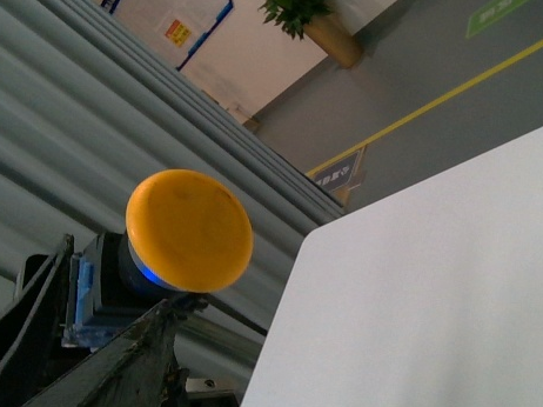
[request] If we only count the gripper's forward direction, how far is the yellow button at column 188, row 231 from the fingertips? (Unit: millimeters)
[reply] Approx. 35 mm.
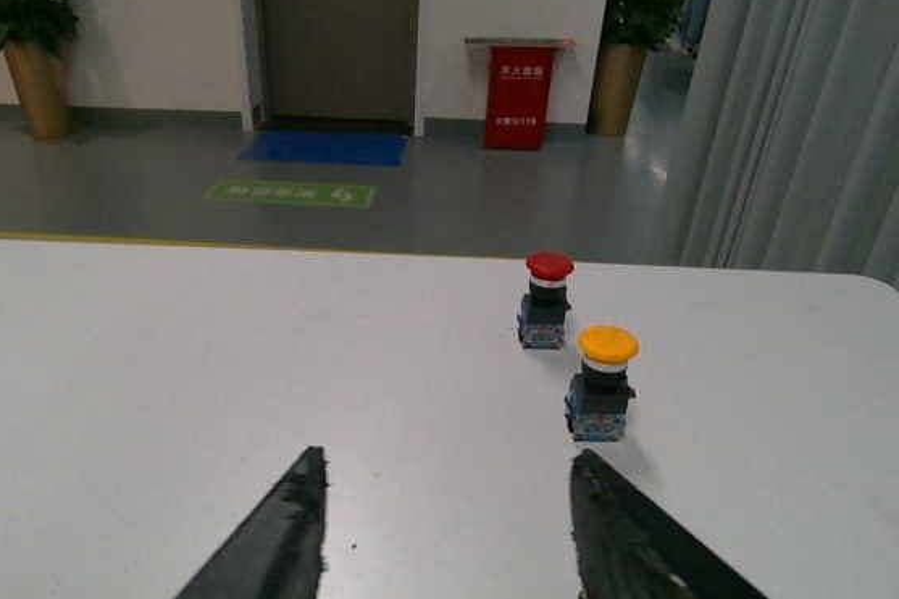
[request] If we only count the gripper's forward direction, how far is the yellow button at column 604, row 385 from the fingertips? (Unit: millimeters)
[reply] Approx. 260 mm.
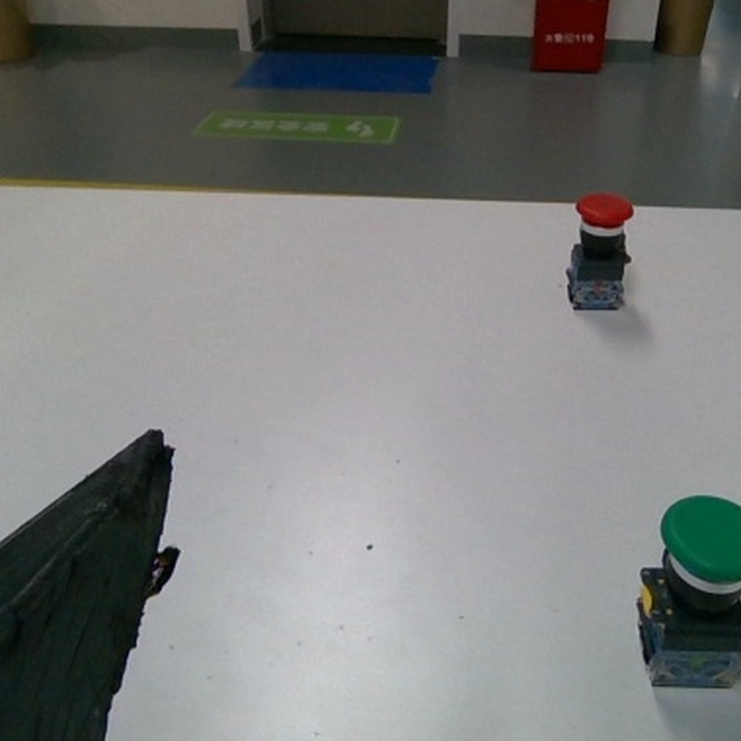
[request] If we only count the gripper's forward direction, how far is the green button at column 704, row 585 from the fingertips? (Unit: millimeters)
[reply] Approx. 101 mm.
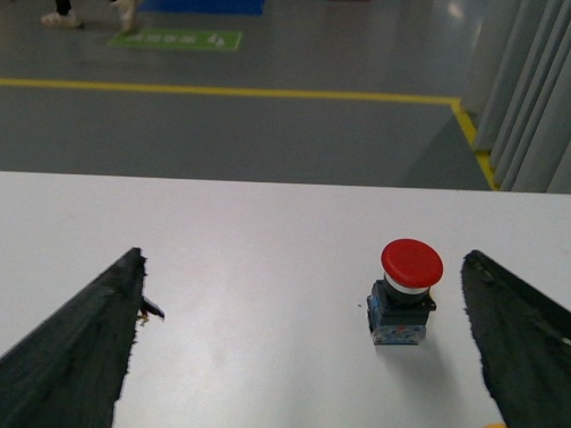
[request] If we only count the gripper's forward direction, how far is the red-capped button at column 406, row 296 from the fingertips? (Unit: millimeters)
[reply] Approx. 125 mm.
